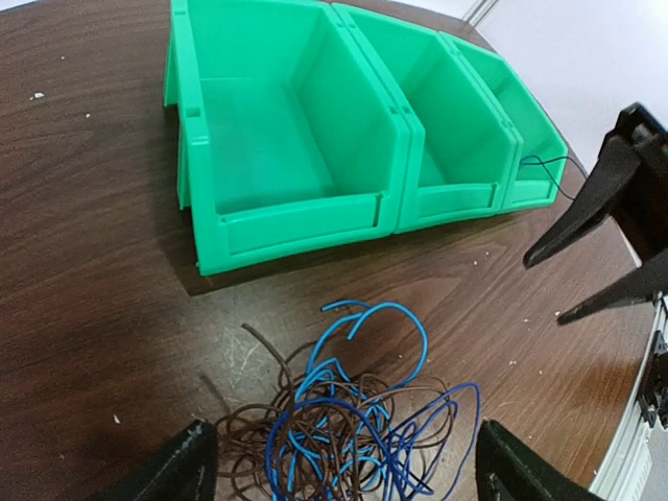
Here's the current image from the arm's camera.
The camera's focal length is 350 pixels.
What's the left-right, up-down, front-back correction to get the jaws on the green bin located at (462, 164) (inches)? Use signs: + is right and down and forward.
(+4, -2, +9)
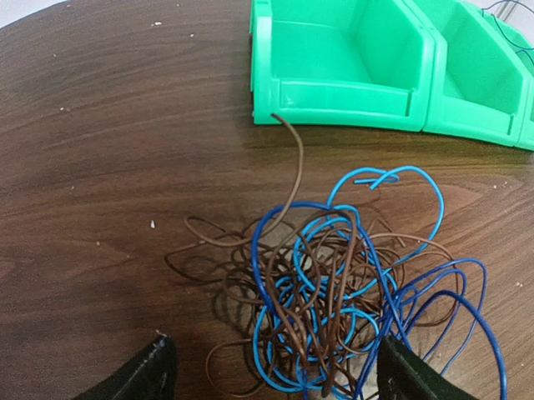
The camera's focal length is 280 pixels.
What's the left-right, up-down, front-back correction to get the jaws on the green bin located at (336, 62) (inches)? Positive means right and down and forward.
(+2, -5, +8)
